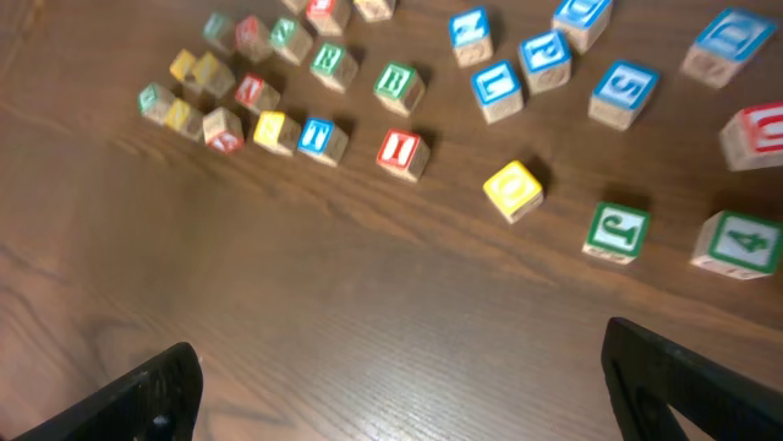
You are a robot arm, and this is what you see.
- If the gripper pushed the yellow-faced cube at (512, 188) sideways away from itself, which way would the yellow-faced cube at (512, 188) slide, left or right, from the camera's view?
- Right
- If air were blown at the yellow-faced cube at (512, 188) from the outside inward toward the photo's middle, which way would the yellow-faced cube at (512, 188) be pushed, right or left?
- Left
